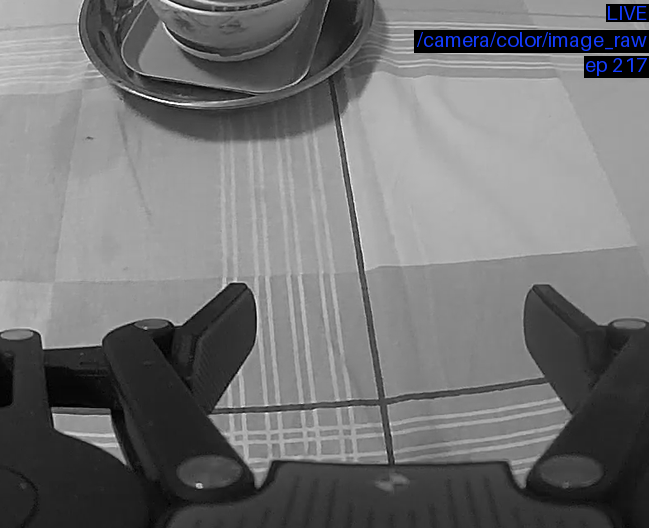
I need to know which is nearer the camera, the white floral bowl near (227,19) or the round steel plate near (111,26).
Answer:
the white floral bowl
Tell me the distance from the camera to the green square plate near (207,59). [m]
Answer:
0.408 m
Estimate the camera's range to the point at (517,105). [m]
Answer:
0.407 m
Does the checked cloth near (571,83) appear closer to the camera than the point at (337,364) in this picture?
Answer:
no
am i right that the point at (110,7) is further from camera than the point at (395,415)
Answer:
yes
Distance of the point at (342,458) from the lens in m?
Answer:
0.298 m
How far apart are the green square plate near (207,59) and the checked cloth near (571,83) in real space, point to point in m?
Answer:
0.268 m
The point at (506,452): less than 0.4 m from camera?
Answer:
yes
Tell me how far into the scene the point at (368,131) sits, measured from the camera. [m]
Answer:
0.392 m
